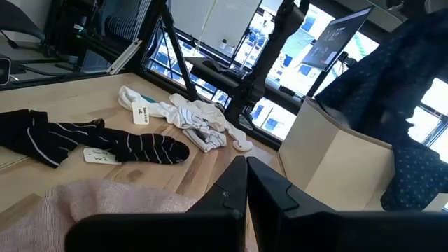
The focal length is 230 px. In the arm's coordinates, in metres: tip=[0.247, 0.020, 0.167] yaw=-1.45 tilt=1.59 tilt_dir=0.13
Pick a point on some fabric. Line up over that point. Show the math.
Fabric: at (43, 139)
Where the gripper would land: below the image
Error right in the image ≈ -0.198 m
Error up in the image ≈ 0.180 m
Image right, in the arm's axes = (cos(yaw), sin(yaw)) = (cos(-1.45), sin(-1.45)) = (0.121, -0.993)
Image up, in the arm's axes = (-sin(yaw), cos(yaw)) = (0.993, 0.121)
Move = error right · image right + error up · image up = -0.198 · (0.121, -0.993) + 0.180 · (0.993, 0.121) = (0.155, 0.218) m
New position = tip + move = (0.247, 0.020) + (0.155, 0.218) = (0.402, 0.238) m
Length of the move = √(0.155² + 0.218²) = 0.267 m
Lined up before moving (within 0.02 m)? 0.267 ≥ 0.02, so no
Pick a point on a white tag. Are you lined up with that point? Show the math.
White tag: at (96, 156)
Where the gripper would land: below the image
Error right in the image ≈ -0.132 m
Error up in the image ≈ 0.200 m
Image right, in the arm's axes = (cos(yaw), sin(yaw)) = (cos(-1.45), sin(-1.45)) = (0.121, -0.993)
Image up, in the arm's axes = (-sin(yaw), cos(yaw)) = (0.993, 0.121)
Move = error right · image right + error up · image up = -0.132 · (0.121, -0.993) + 0.200 · (0.993, 0.121) = (0.183, 0.155) m
New position = tip + move = (0.247, 0.020) + (0.183, 0.155) = (0.430, 0.175) m
Length of the move = √(0.183² + 0.155²) = 0.240 m
Lined up (within 0.02 m)? 0.240 ≥ 0.02, so no
